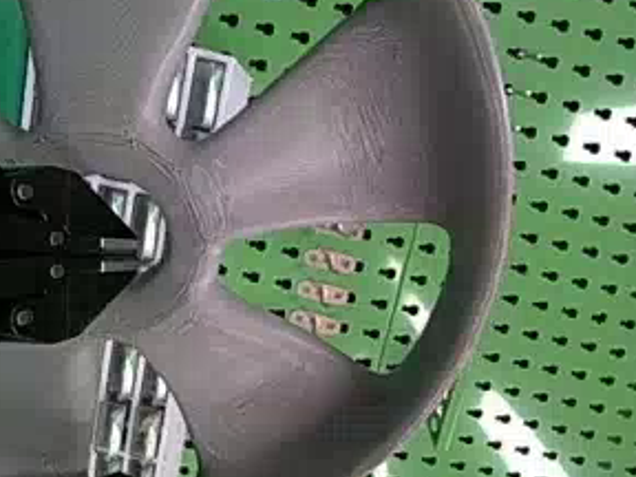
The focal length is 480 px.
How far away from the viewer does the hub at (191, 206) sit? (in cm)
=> Around 16.2 cm
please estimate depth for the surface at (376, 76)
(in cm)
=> Around 16.9 cm
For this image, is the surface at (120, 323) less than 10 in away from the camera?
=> Yes
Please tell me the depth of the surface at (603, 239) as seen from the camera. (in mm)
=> Around 719 mm
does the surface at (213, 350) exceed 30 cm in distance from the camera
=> No
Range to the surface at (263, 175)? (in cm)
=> Around 16.9 cm
